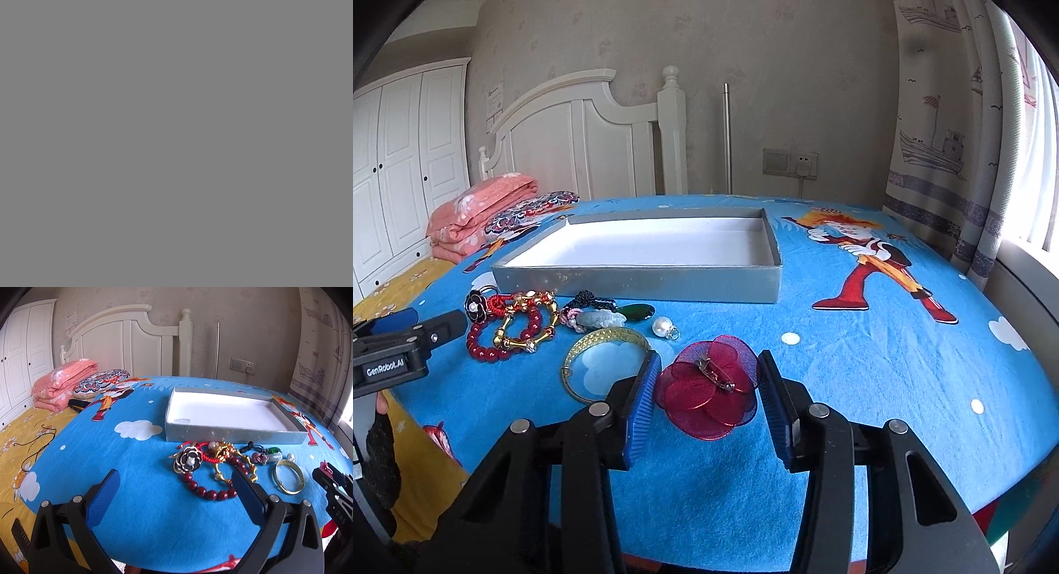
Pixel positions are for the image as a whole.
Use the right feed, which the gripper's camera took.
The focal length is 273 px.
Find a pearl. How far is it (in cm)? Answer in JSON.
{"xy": [662, 327], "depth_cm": 17.5}
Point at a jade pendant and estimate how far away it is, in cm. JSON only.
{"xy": [600, 319], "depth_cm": 17.2}
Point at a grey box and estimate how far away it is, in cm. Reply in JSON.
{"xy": [636, 280], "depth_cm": 20.8}
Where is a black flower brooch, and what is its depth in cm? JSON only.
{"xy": [475, 305], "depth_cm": 17.4}
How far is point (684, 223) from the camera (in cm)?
34.7
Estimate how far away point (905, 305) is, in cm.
19.6
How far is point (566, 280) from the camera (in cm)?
21.5
